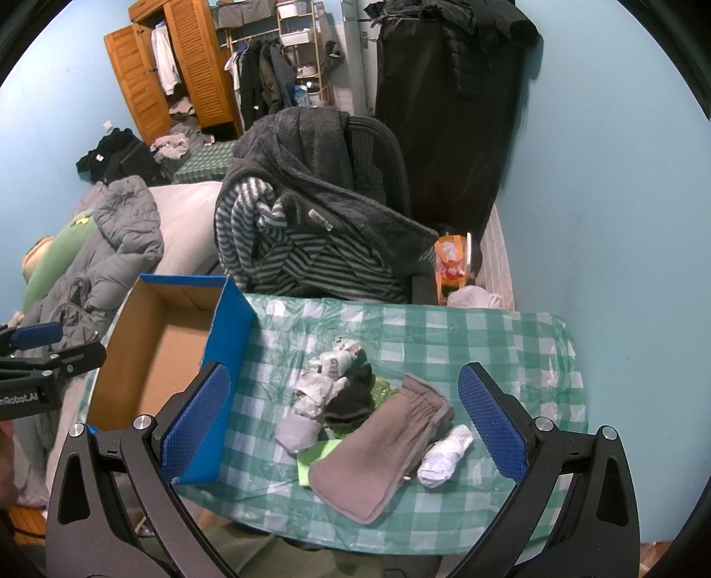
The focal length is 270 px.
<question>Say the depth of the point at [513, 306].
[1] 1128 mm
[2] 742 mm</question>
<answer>[2] 742 mm</answer>
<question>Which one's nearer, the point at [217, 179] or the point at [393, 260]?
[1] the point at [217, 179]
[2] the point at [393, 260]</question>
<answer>[2] the point at [393, 260]</answer>
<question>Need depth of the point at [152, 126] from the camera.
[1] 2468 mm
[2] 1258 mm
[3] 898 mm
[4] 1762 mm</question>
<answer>[4] 1762 mm</answer>
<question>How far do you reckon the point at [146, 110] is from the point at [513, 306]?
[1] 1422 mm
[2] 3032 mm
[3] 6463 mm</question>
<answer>[2] 3032 mm</answer>
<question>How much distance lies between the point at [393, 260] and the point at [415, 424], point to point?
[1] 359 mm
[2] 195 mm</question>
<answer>[1] 359 mm</answer>
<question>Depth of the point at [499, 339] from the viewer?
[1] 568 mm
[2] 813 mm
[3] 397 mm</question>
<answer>[3] 397 mm</answer>
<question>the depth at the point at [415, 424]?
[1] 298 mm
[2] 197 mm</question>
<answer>[1] 298 mm</answer>
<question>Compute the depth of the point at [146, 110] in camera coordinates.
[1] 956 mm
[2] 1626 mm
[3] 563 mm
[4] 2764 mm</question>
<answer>[2] 1626 mm</answer>
